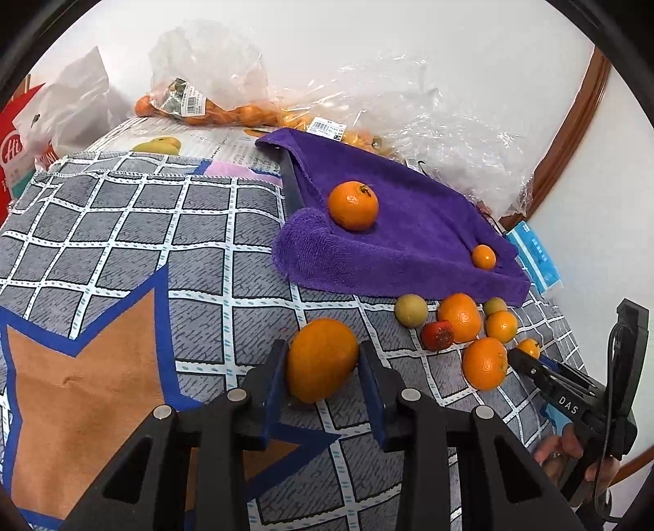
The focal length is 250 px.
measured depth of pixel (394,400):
7.4 cm.
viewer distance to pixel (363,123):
36.0 cm.
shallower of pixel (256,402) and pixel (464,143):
Pixel (256,402).
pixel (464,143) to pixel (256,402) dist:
47.4 cm.
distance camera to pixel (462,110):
39.6 cm.
